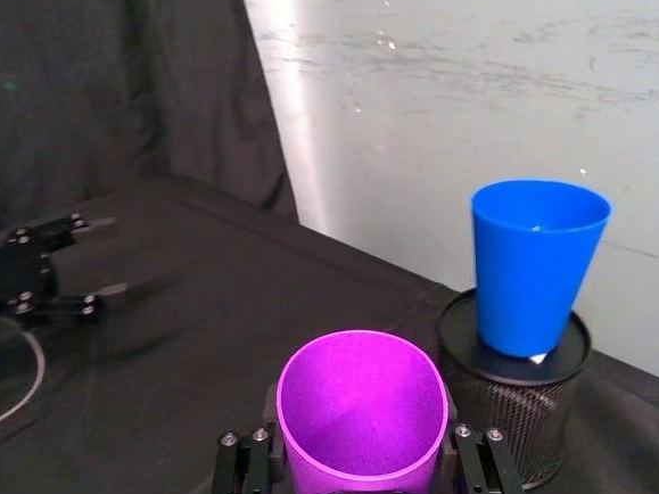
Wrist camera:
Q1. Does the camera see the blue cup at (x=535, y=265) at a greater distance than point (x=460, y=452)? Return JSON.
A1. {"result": true}

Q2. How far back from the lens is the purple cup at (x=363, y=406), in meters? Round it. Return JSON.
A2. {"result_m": 0.17}

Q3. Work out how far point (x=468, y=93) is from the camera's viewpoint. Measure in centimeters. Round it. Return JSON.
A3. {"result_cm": 65}

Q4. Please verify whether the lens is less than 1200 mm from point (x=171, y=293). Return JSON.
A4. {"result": true}

